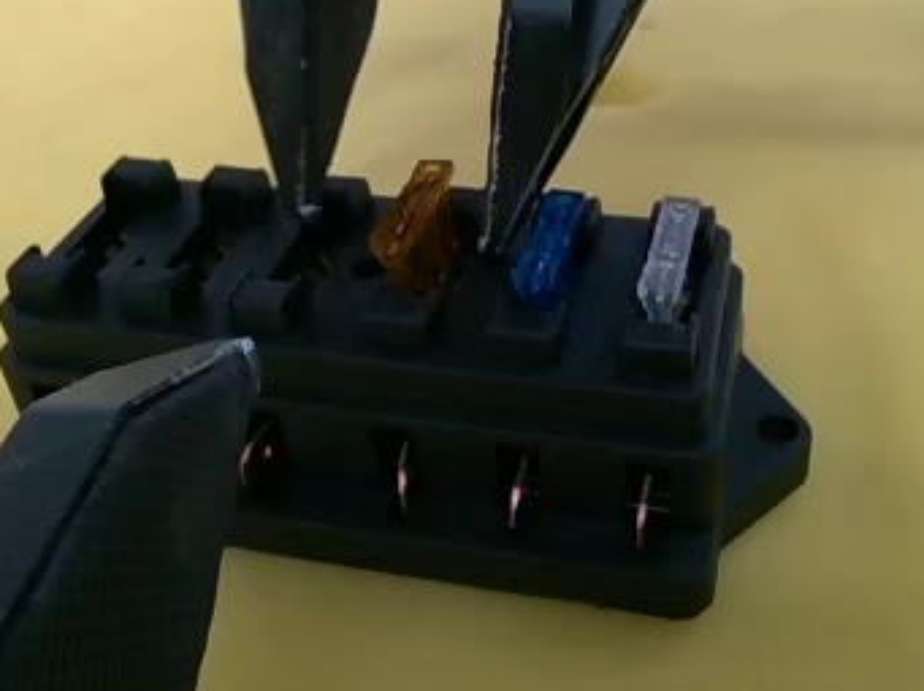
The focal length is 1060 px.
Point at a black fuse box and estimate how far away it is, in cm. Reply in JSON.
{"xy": [575, 451], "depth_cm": 12.2}
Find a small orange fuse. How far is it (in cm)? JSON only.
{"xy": [413, 237], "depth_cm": 12.8}
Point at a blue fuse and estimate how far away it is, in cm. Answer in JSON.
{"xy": [546, 269], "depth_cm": 12.6}
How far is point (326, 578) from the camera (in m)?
0.138
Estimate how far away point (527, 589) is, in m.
0.130
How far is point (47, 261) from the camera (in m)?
0.134
